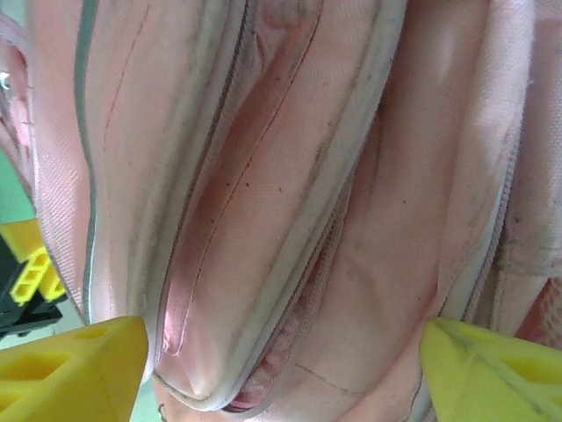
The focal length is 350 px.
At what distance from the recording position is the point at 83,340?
0.076m

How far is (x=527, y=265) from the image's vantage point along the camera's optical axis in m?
0.090

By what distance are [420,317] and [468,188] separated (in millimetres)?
38

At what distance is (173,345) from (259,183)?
6.7 cm

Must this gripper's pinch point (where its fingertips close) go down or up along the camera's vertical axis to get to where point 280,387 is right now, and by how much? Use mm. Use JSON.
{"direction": "down", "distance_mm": 27}

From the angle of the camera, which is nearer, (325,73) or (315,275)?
(325,73)

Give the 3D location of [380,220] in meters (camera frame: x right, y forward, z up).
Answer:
(0.027, 0.093, -0.002)

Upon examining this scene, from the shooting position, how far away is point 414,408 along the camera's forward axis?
0.333 ft

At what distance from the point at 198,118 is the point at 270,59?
0.86 inches

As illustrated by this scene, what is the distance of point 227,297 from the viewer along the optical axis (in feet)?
0.316

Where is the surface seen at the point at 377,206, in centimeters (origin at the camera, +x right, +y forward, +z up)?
(2.6, 9.3, 0.1)

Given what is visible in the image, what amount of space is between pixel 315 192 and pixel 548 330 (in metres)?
0.077

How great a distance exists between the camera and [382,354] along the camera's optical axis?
0.332 feet

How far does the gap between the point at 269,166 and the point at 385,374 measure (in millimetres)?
72

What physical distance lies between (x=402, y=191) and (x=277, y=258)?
0.037 metres

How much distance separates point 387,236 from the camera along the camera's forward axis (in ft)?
0.307

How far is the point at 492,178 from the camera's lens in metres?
0.079

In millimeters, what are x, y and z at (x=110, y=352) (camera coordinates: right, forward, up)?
(-37, 76, -31)

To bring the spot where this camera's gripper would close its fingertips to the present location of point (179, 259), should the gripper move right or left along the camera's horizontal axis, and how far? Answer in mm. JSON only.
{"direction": "left", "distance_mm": 32}

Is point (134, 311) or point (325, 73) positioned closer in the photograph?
point (325, 73)

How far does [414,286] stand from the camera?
0.094 metres

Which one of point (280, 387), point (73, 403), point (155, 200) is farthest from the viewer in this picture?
point (280, 387)

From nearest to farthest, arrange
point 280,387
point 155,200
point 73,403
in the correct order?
point 73,403 < point 155,200 < point 280,387

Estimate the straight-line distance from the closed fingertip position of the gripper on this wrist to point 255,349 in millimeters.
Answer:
13

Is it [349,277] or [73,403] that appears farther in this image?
[349,277]

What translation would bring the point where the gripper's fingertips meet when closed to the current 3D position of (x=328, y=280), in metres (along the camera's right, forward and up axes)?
(0.013, 0.008, 0.013)

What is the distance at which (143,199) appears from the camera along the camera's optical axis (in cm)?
9.2
